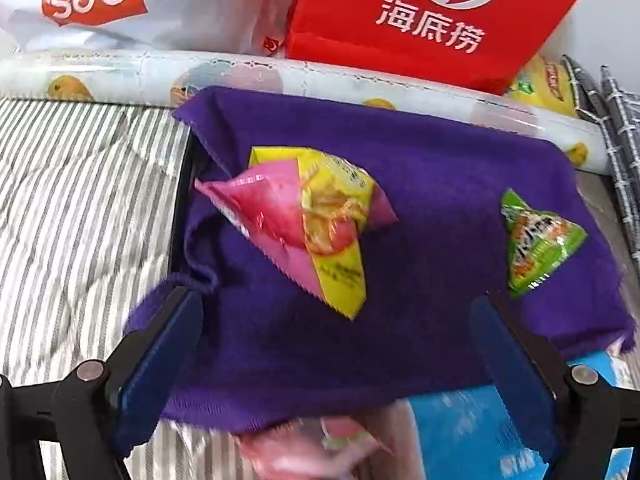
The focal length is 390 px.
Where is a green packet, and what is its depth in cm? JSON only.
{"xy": [537, 243], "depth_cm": 25.3}
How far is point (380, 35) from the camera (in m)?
0.313
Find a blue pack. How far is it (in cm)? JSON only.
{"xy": [480, 459], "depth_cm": 13.3}
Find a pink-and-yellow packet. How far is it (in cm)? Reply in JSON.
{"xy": [318, 228], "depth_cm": 19.7}
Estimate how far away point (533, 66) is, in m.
0.416
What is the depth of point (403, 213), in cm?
27.9
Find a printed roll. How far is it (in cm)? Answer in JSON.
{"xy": [330, 81], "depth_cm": 28.4}
